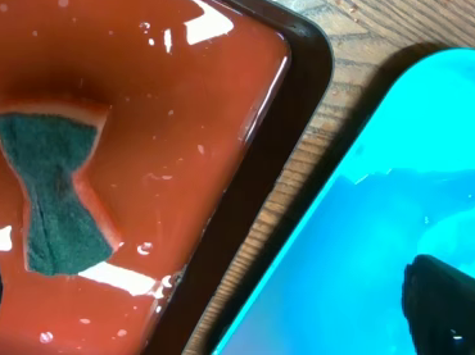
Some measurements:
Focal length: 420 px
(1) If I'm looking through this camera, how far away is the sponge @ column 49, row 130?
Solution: 193 millimeters.
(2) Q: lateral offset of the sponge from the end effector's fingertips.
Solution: 70 millimeters to the left.
